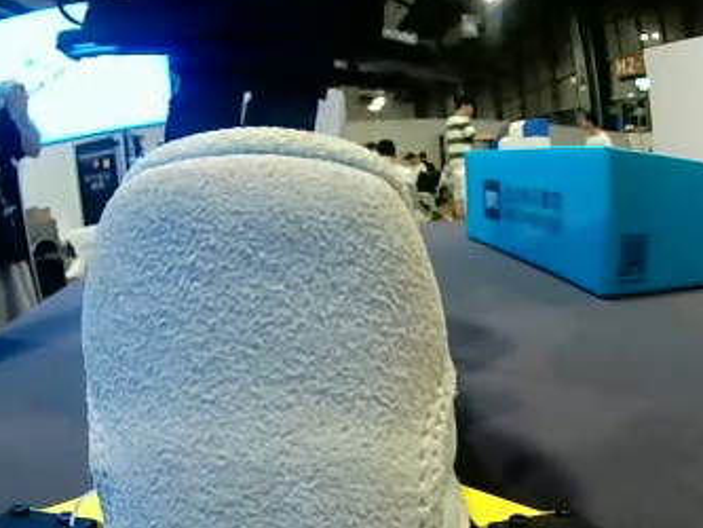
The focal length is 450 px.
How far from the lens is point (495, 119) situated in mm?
6331

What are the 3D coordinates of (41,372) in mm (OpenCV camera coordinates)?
(-239, 78, 275)

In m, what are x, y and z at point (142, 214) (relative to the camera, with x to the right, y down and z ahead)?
(-0.028, -0.007, 0.056)

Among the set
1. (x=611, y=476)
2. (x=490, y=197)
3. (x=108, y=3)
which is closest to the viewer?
(x=108, y=3)

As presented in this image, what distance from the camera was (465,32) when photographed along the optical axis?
6.366m

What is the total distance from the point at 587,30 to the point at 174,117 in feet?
23.769

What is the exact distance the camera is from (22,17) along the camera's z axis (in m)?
1.325

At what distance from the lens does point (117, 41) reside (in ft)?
0.352

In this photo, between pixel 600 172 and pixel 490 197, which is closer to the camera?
pixel 600 172

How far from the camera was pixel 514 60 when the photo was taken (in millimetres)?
6230

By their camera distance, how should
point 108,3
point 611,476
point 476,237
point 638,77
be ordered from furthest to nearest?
1. point 638,77
2. point 476,237
3. point 611,476
4. point 108,3

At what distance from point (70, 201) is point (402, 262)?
15.551ft

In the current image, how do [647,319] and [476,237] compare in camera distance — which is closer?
[647,319]

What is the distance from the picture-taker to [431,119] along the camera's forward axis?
20.251ft

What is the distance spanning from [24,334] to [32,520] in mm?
410

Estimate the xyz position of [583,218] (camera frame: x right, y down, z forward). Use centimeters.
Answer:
(23.2, -5.1, 40.0)

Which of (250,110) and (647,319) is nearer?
(250,110)

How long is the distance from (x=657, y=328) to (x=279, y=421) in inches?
14.16

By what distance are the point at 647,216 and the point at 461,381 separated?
0.925 feet

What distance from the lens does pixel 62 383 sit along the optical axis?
0.842 feet

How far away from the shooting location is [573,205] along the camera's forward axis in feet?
1.366

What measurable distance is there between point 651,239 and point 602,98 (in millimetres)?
6750

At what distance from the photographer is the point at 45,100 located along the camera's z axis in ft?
4.778
